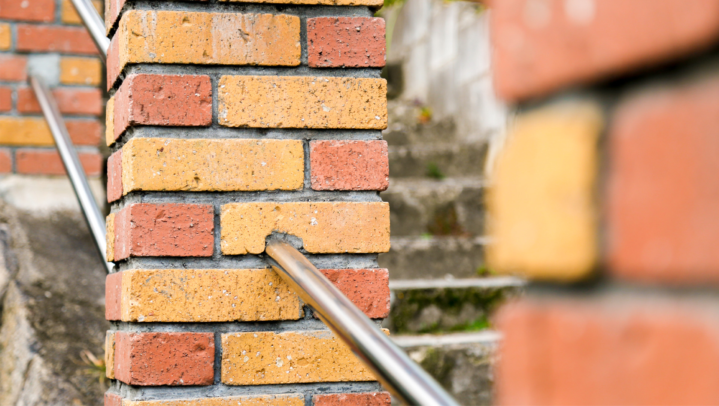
What is the longest measurement of the blurred red brick located at (x=52, y=161), in centimetres? A rough figure will do.
The true length of the blurred red brick located at (x=52, y=161), not its pixel size, is 20 cm.
what is distance of the blurred red brick located at (x=52, y=161) to the camera
In centimetres, please. A rough figure will do.
The camera sees the blurred red brick located at (x=52, y=161) at a depth of 235 cm.
Please give distance of the red brick located at (x=164, y=230) from the yellow brick located at (x=211, y=164). In centimetres, please. A rough figure will do.
Straight-line distance, the red brick located at (x=164, y=230) to the yellow brick located at (x=211, y=164): 12 cm.
What is the real-world size of the yellow brick located at (x=211, y=164) at its longest, in centimetres? A rough figure will do.
The span of the yellow brick located at (x=211, y=164) along its longest direction is 26 cm.
Need depth of the yellow brick located at (x=211, y=164) from the camera. In centimetres, please. A rough figure will do.
In this image, the depth of the yellow brick located at (x=211, y=164) is roughly 143 cm.
